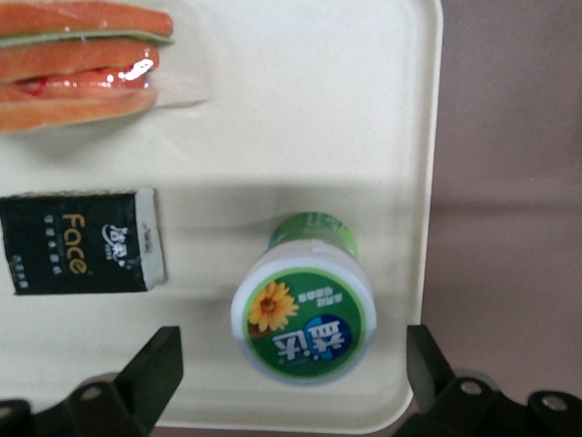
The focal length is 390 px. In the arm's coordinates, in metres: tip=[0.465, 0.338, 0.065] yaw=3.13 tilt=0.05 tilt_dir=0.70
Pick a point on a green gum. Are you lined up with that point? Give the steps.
Green gum: pixel (303, 318)
Going straight down, the gripper lands at: (297, 329)
Gap right in the picture ≈ 0.004 m
Gap up in the picture ≈ 0.011 m
Picture right, in the arm's axes = (cos(yaw), sin(yaw)) = (cos(3.13), sin(3.13)) = (-1.000, 0.012)
Picture up, in the arm's axes = (-sin(yaw), cos(yaw)) = (-0.012, -1.000)
Move = gap right × picture right + gap up × picture up = 0.004 × (-1.000, 0.012) + 0.011 × (-0.012, -1.000) = (-0.004, -0.011) m
Target = tip + move = (0.465, 0.338) + (-0.004, -0.011) = (0.461, 0.327) m
Length of the move = √((-0.004)² + (-0.011)²) = 0.012 m
Lined up (within 0.02 m)? 0.012 < 0.02, so yes
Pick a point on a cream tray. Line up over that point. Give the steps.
Cream tray: pixel (328, 76)
Going straight down, the gripper lands at: (297, 329)
Gap right in the picture ≈ 0.012 m
Gap up in the picture ≈ 0.107 m
Picture right, in the arm's axes = (cos(yaw), sin(yaw)) = (cos(3.13), sin(3.13)) = (-1.000, 0.012)
Picture up, in the arm's axes = (-sin(yaw), cos(yaw)) = (-0.012, -1.000)
Move = gap right × picture right + gap up × picture up = 0.012 × (-1.000, 0.012) + 0.107 × (-0.012, -1.000) = (-0.013, -0.107) m
Target = tip + move = (0.465, 0.338) + (-0.013, -0.107) = (0.452, 0.231) m
Length of the move = √((-0.013)² + (-0.107)²) = 0.108 m
Lined up already (within 0.02 m)? 0.108 ≥ 0.02, so no
